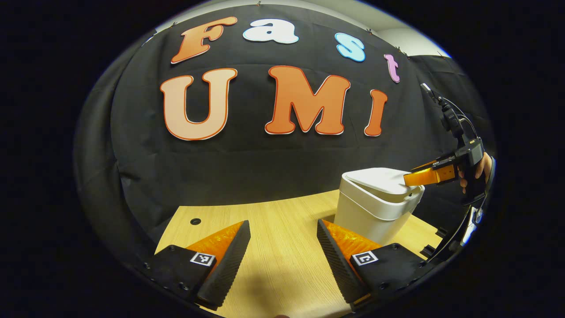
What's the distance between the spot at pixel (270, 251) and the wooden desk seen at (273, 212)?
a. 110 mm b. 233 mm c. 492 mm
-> b. 233 mm
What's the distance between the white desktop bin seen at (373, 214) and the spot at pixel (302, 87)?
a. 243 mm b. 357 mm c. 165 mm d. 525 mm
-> d. 525 mm
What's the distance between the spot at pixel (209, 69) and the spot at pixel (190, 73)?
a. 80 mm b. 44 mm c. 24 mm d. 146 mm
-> a. 80 mm
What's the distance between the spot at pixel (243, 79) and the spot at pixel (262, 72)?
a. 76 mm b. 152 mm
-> a. 76 mm
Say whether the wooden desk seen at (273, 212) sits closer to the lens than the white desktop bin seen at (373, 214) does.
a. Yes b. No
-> b. No
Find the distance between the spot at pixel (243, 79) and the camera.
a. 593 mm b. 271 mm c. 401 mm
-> c. 401 mm
